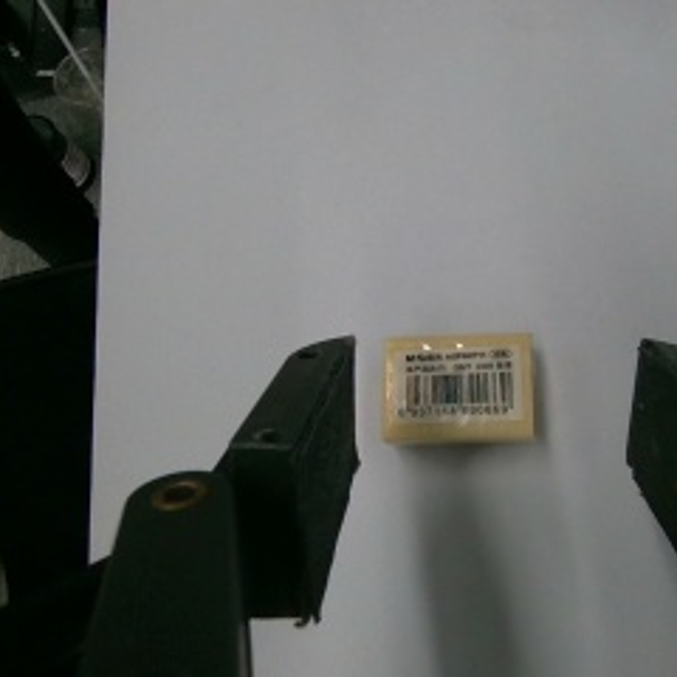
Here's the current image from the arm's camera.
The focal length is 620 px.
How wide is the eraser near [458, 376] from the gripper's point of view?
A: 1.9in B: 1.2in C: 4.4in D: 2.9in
B: 1.2in
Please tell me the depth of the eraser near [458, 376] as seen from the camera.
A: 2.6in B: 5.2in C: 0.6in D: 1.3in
B: 5.2in
